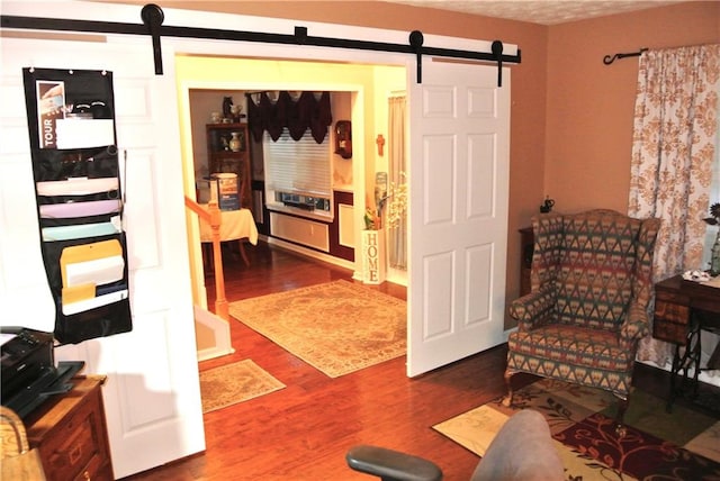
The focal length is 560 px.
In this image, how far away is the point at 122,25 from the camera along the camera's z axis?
2479 mm

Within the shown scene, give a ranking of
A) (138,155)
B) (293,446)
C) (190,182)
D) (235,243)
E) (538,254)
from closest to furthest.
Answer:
(138,155)
(293,446)
(538,254)
(190,182)
(235,243)

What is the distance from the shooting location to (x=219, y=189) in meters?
6.87

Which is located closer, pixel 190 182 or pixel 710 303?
pixel 710 303

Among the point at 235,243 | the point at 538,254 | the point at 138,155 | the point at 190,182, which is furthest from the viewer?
the point at 235,243

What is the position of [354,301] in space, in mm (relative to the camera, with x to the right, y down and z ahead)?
(-50, 609, 5602)

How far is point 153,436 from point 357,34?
95.6 inches

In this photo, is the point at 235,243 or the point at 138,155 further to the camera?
the point at 235,243

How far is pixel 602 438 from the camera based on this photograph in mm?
3082

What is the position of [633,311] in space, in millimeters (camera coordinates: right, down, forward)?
(1582, 412, 3254)

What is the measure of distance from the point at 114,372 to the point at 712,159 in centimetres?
366

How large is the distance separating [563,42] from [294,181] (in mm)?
4477

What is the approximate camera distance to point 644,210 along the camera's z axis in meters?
3.86

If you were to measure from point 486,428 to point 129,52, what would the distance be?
8.79 ft

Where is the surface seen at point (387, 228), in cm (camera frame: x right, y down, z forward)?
(31, -13, 632)

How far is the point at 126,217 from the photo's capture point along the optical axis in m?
2.60

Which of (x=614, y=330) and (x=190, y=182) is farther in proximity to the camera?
(x=190, y=182)

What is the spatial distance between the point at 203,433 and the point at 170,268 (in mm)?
933

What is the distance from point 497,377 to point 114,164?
277 cm

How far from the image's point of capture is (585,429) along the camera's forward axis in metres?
3.18

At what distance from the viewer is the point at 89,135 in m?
2.43

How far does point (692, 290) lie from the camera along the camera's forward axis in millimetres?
3258

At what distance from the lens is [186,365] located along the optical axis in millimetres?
2869
